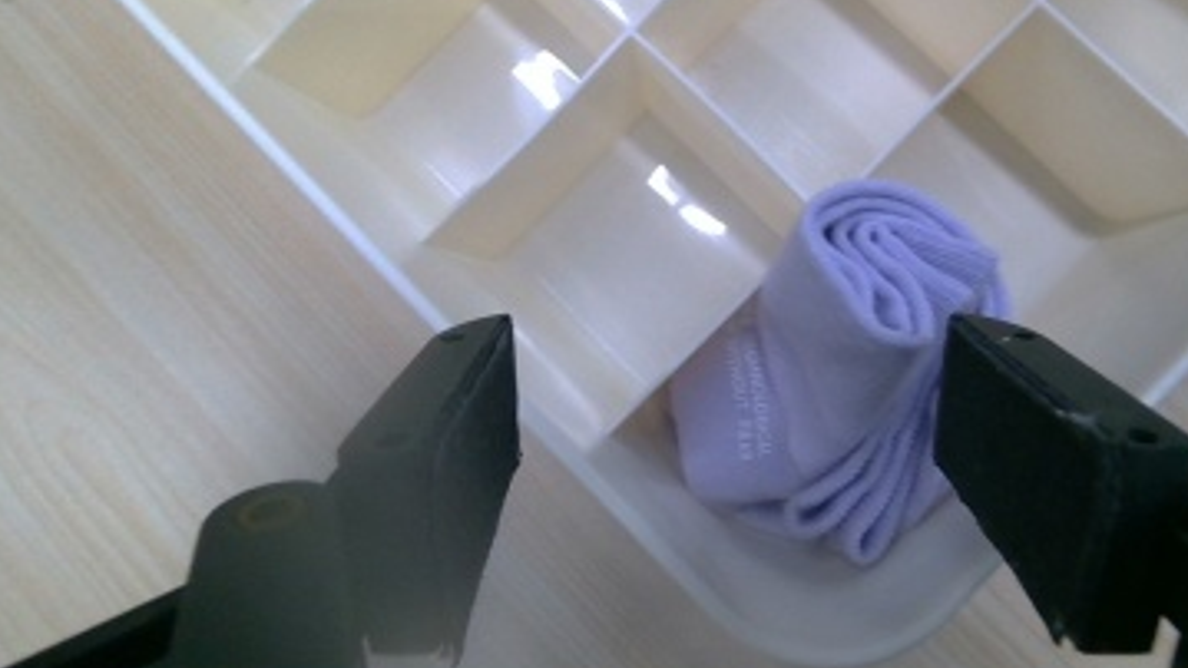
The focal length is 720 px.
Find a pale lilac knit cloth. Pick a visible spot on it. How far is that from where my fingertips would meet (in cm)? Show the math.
Where the fingertips would meet: pixel (721, 362), depth ≈ 11.2 cm
Pale lilac knit cloth: pixel (802, 395), depth ≈ 13.8 cm
Ahead = object depth - fingertip depth = 13.8 - 11.2 = 2.6 cm
Right of the fingertips ≈ 1.8 cm
Down from the fingertips ≈ 0.8 cm
Straight-line distance = √(ahead² + right² + down²) = √(2.6² + 1.8² + 0.8²) = 3.3 cm
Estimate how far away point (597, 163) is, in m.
0.196
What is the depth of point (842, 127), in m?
0.191
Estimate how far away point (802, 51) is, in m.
0.193
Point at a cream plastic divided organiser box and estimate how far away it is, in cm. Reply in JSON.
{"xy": [633, 97], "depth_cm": 17.9}
